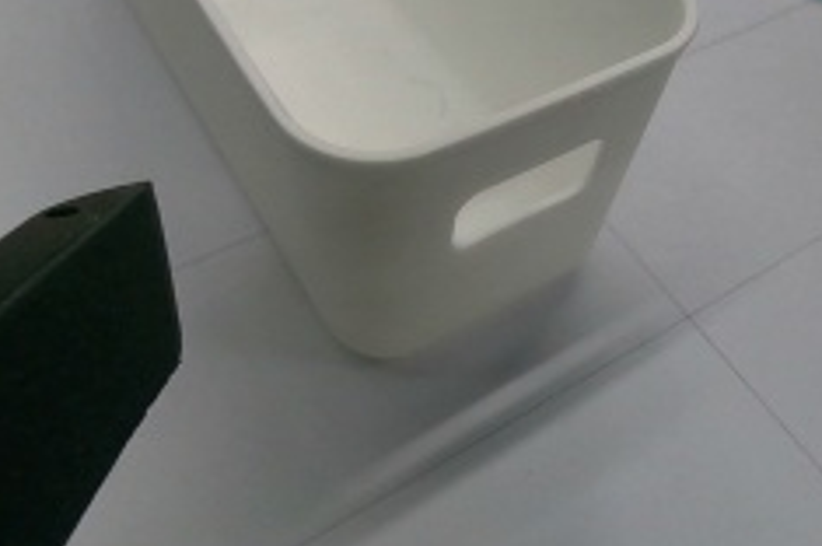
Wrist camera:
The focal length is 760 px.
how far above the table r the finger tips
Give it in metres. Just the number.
0.110
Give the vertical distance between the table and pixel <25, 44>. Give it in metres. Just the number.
0.000
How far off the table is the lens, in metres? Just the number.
0.196
